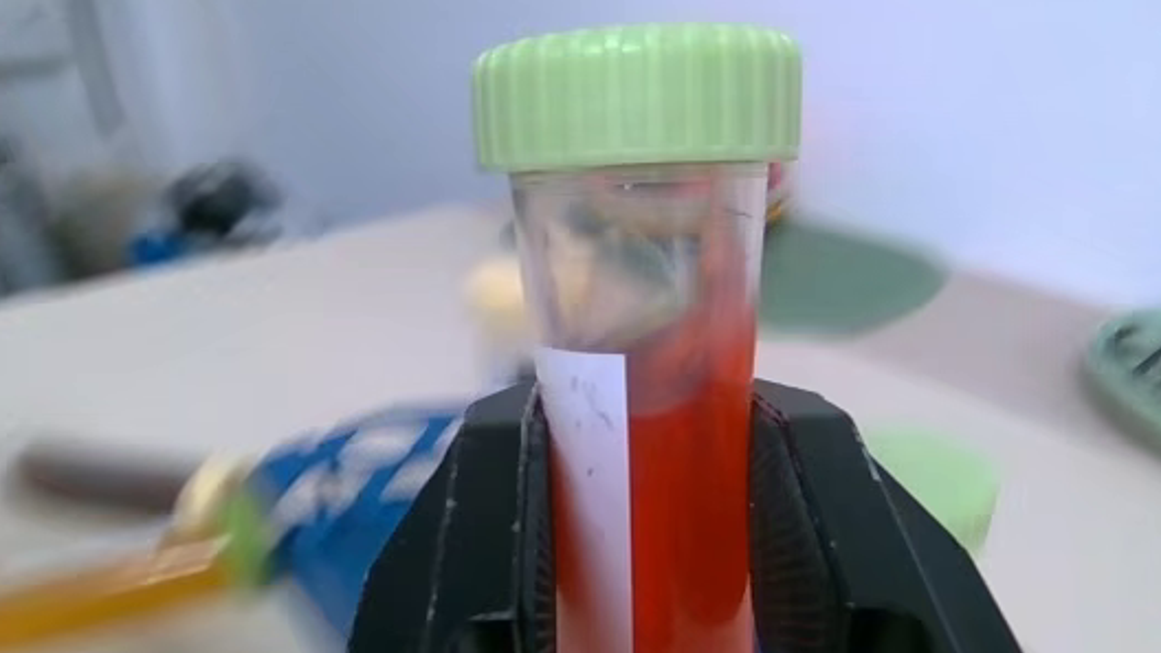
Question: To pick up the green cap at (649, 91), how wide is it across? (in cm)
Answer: 1.1

